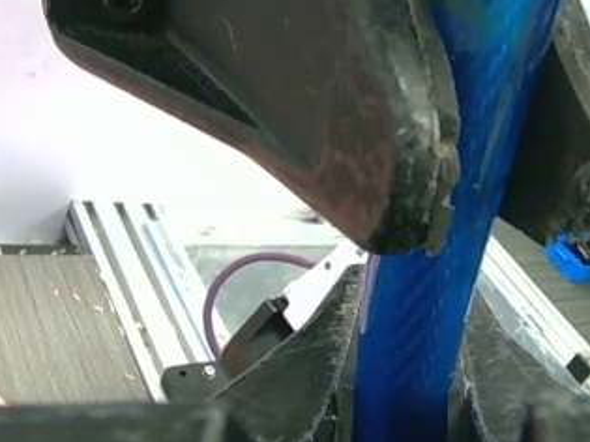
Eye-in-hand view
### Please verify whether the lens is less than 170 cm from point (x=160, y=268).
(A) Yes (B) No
A

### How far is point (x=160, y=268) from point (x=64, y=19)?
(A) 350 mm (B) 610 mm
B

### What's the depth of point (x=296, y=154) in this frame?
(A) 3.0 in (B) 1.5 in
A

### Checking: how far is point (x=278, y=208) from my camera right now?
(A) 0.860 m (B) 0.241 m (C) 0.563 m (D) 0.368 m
A

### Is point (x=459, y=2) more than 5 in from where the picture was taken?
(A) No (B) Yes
A

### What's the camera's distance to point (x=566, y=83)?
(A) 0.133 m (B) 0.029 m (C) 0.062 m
C

